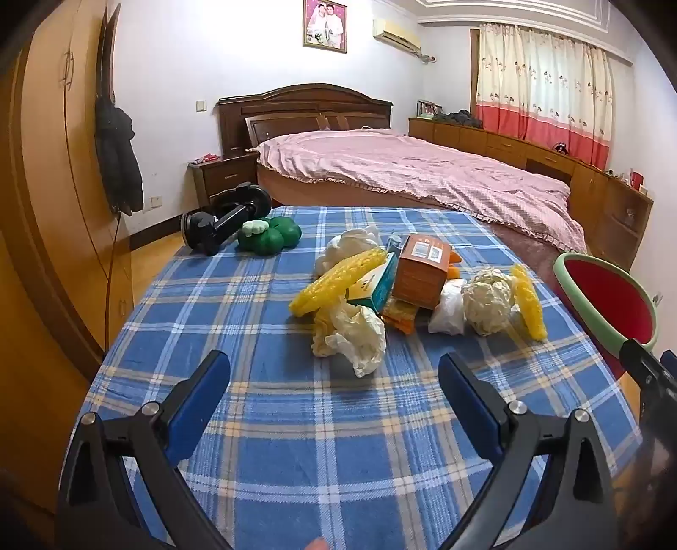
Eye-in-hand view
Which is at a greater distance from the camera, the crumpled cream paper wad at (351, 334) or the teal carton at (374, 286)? The teal carton
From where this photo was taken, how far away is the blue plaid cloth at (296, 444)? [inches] 5.9 inches
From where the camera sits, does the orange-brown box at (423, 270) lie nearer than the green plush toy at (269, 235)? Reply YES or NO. YES
